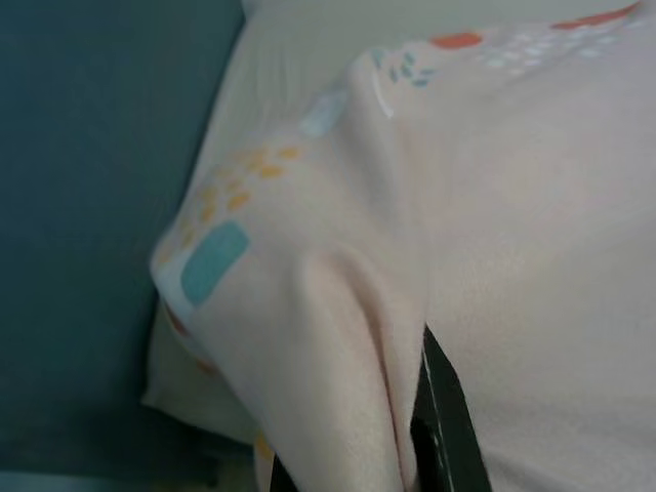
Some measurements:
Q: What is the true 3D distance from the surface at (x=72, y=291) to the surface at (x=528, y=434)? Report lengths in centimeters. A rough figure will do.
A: Roughly 39 cm
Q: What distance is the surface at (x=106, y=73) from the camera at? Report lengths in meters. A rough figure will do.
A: Roughly 0.43 m
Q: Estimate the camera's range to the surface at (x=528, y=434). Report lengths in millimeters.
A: Roughly 94 mm
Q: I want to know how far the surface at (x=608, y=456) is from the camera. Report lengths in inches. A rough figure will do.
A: Roughly 4 in
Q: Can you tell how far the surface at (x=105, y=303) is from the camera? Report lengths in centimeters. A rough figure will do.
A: Roughly 42 cm
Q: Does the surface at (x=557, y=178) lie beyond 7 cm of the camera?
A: Yes
